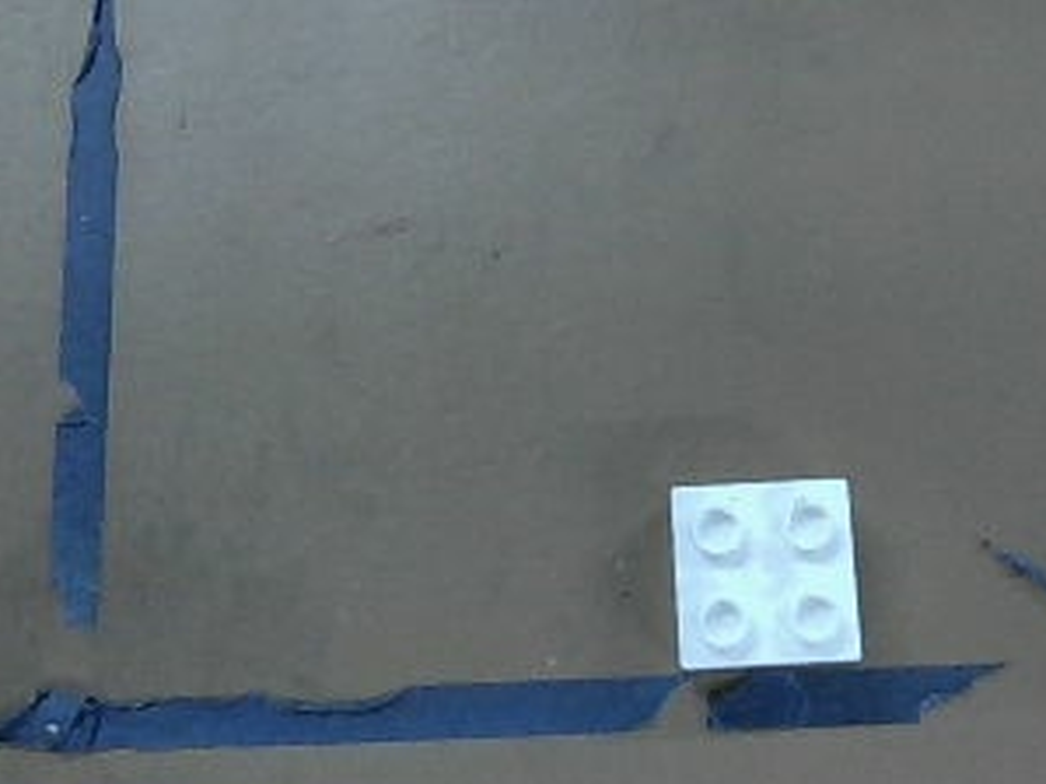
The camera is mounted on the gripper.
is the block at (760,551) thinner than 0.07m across yes
